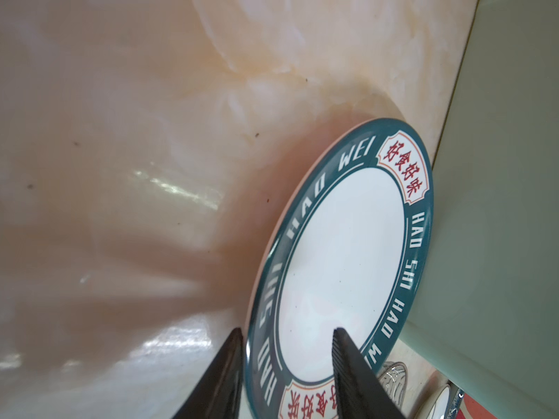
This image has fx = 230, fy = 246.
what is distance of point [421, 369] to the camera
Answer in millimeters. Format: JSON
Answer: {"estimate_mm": 337}
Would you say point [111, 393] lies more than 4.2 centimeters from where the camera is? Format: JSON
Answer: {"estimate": true}
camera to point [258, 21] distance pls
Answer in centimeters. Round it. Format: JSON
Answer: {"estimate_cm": 9}
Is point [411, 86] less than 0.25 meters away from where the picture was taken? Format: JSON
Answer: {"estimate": true}
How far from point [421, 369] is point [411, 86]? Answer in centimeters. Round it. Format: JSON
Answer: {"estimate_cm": 37}
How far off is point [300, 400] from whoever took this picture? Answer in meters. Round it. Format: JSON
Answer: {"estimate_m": 0.14}
